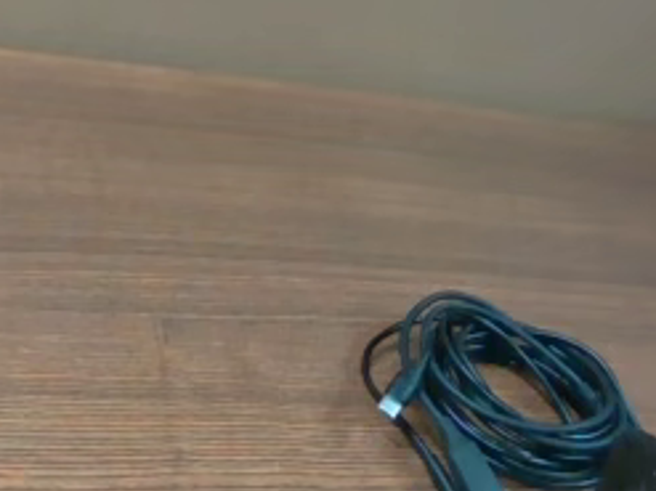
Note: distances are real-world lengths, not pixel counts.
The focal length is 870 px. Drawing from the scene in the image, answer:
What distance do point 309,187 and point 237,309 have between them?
13.8cm

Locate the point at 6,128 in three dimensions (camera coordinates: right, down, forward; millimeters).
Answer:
(-190, -69, 486)

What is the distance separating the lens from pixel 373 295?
1.476ft

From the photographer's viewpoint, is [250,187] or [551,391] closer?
[551,391]

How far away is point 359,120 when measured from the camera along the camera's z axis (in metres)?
0.62

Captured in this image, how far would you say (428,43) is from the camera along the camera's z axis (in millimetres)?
680

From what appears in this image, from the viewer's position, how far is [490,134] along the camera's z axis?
0.67 m

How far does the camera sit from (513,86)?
0.72m

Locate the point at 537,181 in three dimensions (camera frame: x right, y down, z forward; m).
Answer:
(0.141, -0.045, 0.618)

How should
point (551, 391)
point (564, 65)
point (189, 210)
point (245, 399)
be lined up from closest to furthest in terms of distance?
1. point (245, 399)
2. point (551, 391)
3. point (189, 210)
4. point (564, 65)

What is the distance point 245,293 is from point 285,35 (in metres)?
0.28

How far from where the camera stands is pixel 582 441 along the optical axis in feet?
1.21

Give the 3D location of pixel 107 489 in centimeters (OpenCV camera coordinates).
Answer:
(-7.8, 8.6, 30.5)

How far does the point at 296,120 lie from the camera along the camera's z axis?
59.8cm

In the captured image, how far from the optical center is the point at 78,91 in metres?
0.55

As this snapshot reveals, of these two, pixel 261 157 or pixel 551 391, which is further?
pixel 261 157

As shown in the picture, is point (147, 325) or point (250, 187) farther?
point (250, 187)

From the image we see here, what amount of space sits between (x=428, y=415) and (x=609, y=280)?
19.9 cm

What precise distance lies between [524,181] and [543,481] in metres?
0.28

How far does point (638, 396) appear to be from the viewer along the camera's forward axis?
44.4 centimetres

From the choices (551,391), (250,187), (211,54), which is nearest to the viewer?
(551,391)

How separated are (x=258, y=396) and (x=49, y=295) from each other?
0.341 feet

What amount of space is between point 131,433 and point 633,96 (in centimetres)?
58.1
